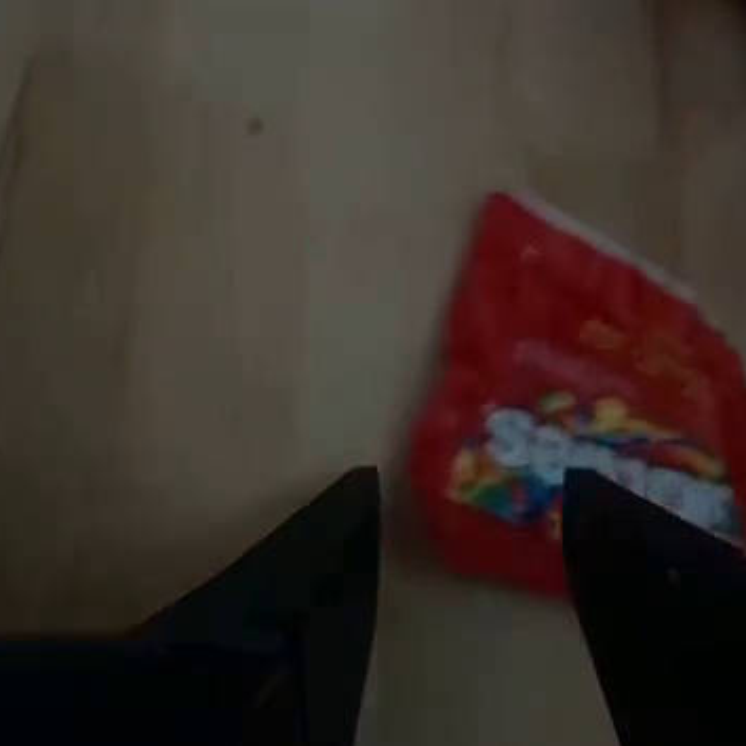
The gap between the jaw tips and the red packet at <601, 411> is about 4 cm.
